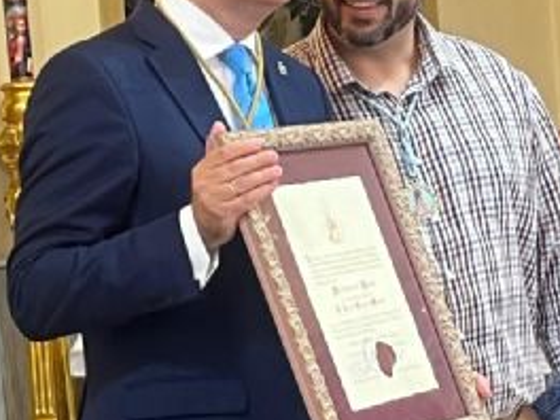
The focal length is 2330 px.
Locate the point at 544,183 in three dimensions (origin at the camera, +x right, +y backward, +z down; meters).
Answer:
(0.38, -3.30, -0.04)

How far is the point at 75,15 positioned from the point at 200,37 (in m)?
3.43

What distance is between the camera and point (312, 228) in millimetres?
2684

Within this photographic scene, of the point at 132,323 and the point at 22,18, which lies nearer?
the point at 132,323

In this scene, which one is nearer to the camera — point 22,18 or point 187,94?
point 187,94

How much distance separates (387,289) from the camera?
277cm

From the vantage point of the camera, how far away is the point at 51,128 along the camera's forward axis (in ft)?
8.67

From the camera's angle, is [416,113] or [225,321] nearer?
[225,321]

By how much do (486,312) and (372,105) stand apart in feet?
1.06

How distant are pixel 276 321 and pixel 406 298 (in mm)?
251

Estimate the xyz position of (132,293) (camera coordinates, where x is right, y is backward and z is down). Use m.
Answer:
(-0.16, -2.53, 0.09)

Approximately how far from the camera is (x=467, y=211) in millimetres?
3160

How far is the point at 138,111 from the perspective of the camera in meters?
2.64

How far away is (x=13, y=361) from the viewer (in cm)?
585

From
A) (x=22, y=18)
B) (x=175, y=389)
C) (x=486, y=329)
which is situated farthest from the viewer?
(x=22, y=18)

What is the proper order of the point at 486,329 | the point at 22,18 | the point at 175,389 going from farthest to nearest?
the point at 22,18
the point at 486,329
the point at 175,389

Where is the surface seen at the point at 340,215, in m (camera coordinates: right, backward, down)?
(0.07, -2.74, 0.01)

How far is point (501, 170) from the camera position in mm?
3202

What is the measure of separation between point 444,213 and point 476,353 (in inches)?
7.6

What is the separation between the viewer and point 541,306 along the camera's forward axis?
332 cm

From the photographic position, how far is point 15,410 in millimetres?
5840

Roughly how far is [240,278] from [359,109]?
55 cm

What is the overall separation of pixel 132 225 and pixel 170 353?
0.52ft
